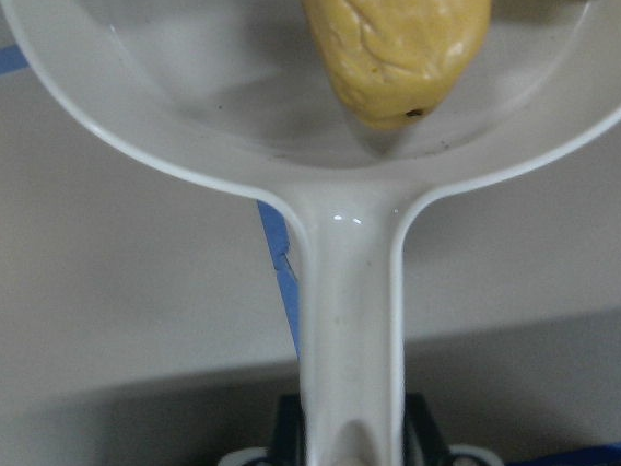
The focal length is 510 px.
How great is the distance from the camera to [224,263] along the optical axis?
0.234 meters

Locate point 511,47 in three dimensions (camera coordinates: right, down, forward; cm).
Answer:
(7.7, -7.2, 19.7)

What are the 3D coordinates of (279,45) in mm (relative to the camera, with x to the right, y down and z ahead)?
(-12, -74, 202)

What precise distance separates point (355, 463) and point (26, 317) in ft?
0.607

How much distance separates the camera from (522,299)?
0.225m

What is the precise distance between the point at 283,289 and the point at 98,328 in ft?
0.305

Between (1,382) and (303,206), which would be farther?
(1,382)

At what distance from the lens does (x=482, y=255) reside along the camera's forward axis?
0.730 feet

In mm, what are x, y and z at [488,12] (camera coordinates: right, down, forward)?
(53, -66, 153)

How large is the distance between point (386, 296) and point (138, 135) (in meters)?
0.093

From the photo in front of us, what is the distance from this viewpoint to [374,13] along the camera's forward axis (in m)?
0.152

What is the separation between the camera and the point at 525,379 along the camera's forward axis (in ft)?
0.760

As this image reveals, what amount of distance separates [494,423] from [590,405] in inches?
1.74

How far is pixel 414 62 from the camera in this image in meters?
0.155

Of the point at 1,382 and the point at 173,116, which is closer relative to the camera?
the point at 173,116

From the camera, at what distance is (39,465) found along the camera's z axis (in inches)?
10.35

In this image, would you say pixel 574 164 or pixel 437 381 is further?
pixel 437 381

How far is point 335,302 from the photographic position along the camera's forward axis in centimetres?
14.7

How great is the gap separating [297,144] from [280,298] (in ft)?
0.236

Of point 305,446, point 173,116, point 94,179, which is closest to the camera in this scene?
point 305,446

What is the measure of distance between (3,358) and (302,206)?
19.7cm

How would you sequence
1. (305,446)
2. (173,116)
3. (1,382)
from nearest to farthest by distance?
(305,446) < (173,116) < (1,382)

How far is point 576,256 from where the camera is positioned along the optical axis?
219mm
